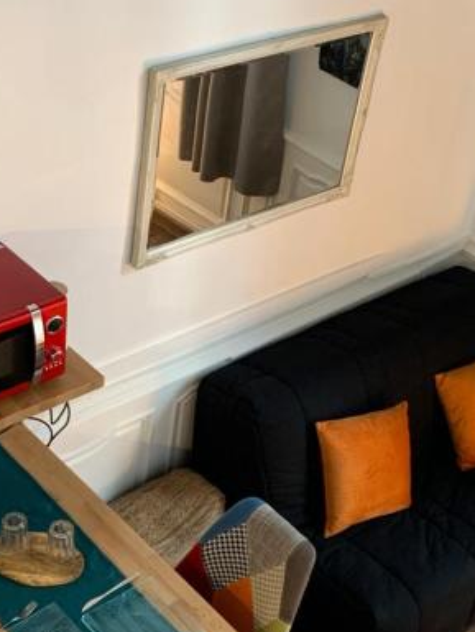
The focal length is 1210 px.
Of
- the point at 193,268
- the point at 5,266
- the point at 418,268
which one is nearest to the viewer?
the point at 5,266

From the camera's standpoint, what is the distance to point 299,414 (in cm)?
366

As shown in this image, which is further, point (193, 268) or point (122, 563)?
point (193, 268)

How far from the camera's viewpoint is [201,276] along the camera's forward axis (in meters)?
3.56

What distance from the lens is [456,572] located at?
3.63 meters

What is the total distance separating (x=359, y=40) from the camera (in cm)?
347

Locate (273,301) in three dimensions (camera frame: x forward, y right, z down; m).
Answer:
(3.88, 0.12, -0.05)

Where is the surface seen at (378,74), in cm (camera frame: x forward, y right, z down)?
(362, 42, -72)

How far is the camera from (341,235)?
3942mm

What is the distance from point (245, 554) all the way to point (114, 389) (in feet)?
2.46

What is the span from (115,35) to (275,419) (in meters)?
1.25

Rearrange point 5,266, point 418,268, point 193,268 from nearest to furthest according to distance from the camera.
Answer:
point 5,266 < point 193,268 < point 418,268

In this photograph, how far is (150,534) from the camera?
11.8ft

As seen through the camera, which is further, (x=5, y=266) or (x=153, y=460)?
(x=153, y=460)

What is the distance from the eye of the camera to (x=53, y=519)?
120 inches

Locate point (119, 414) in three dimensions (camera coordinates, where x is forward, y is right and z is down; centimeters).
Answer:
(358, -35, 29)

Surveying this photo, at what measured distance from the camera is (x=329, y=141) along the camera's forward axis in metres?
3.62

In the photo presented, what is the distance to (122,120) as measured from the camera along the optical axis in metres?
3.04

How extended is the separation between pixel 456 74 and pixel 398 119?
0.85 ft

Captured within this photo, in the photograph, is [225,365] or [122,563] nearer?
[122,563]

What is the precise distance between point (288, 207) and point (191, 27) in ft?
2.47

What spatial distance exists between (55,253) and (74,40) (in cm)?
57

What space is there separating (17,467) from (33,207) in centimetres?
69
